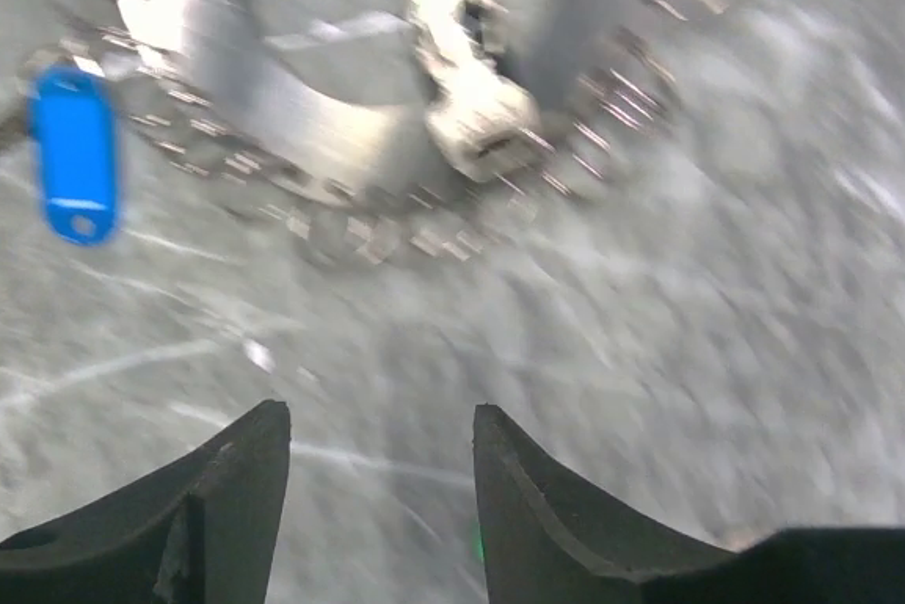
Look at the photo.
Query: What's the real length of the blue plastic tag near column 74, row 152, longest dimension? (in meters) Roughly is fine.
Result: 0.05
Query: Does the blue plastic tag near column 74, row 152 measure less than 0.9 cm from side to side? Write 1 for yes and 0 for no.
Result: 0
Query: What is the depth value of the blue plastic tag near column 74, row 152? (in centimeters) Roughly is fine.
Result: 19
